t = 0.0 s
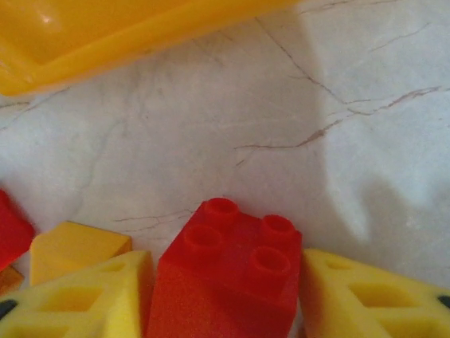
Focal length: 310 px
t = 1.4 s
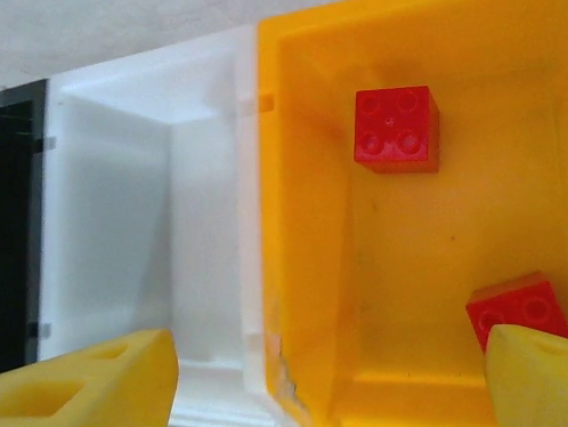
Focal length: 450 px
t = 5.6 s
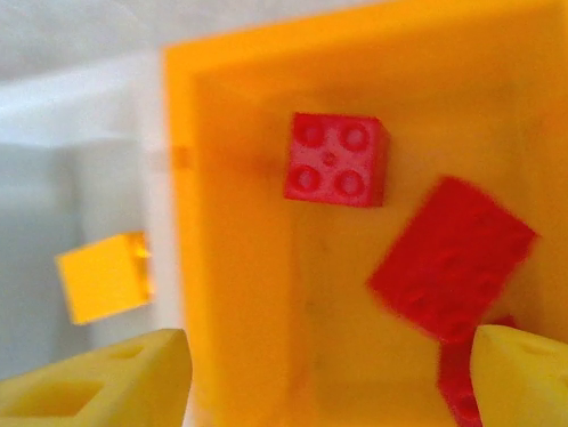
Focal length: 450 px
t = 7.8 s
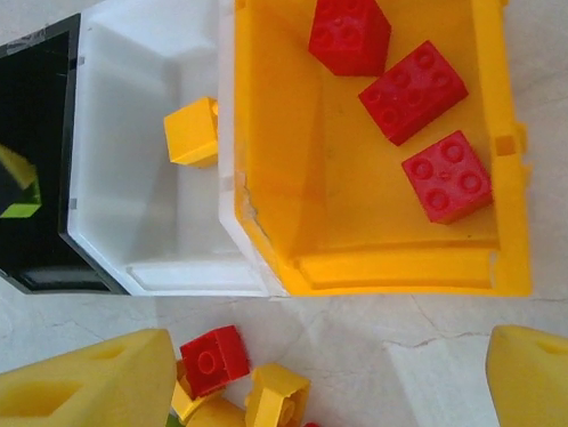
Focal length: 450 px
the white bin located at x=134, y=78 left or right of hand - left
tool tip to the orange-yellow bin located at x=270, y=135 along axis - 14.6 centimeters
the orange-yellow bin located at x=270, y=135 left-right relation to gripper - left
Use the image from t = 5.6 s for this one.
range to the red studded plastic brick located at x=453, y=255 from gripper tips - 6.7 centimeters
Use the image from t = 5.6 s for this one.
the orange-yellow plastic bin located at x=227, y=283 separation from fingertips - 6.0 centimeters
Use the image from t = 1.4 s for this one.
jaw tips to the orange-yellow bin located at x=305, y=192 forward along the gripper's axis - 9.9 centimeters
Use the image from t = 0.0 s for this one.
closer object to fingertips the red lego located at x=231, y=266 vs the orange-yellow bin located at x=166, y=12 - the red lego
